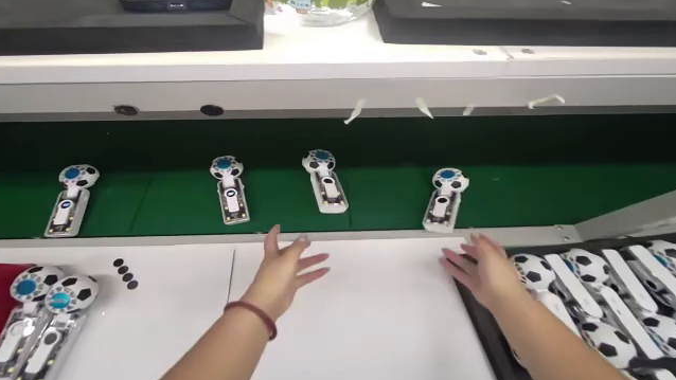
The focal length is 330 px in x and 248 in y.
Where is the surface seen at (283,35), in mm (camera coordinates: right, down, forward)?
(-37, -138, 200)

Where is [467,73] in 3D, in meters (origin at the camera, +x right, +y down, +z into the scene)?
(0.084, -0.098, 0.206)

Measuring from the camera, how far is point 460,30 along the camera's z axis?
0.199m

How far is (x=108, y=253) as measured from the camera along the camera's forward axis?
61.6 centimetres

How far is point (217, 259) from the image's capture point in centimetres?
62.3

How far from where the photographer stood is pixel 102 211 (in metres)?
0.652

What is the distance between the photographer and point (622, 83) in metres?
0.253

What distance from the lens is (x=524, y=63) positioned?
0.684 ft

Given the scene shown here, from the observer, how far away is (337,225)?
69.0cm

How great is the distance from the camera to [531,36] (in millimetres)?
205

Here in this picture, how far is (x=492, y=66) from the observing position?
0.674 feet
